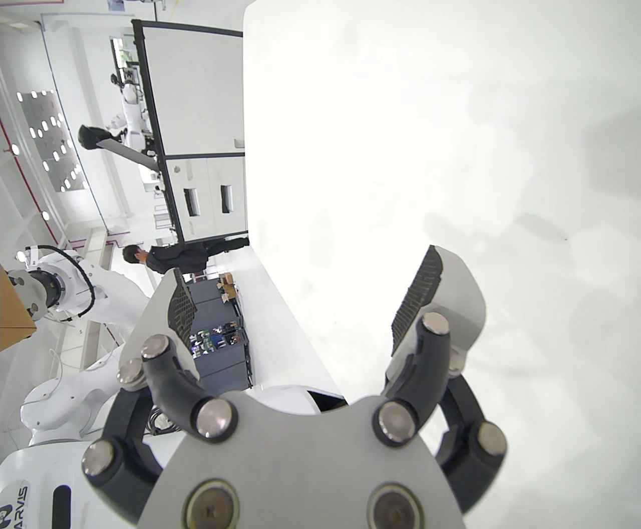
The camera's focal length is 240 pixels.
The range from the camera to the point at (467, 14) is 5.8in.
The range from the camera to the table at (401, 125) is 8.6in.
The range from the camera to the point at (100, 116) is 175.8in.
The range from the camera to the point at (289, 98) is 15.1in.
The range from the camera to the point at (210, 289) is 218.2in.
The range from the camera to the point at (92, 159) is 196.7in.
